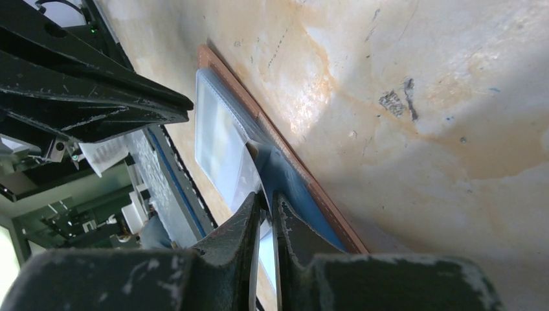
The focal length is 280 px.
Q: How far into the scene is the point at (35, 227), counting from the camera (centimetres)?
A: Approx. 467.9 centimetres
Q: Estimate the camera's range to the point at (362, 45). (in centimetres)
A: Approx. 8.0 centimetres
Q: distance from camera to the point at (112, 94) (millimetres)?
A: Approx. 158 millimetres
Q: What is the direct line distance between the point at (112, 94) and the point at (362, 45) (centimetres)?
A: Approx. 14.2 centimetres
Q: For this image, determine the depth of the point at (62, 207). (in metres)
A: Approx. 5.129 metres
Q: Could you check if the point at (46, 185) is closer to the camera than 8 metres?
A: Yes
